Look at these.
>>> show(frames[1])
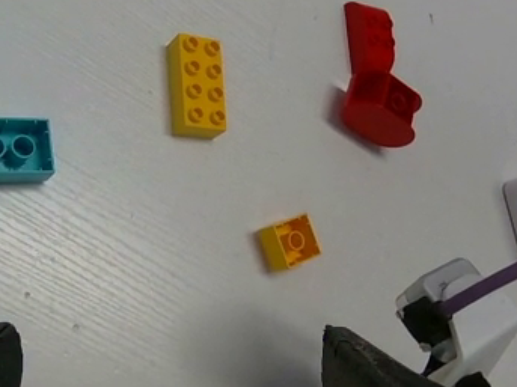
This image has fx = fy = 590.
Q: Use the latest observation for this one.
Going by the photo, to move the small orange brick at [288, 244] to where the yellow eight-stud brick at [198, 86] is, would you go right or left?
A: left
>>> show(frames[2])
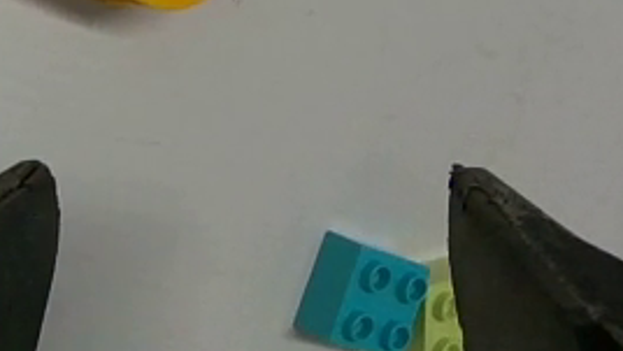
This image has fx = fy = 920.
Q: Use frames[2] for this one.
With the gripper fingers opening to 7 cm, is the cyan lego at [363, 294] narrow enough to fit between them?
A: yes
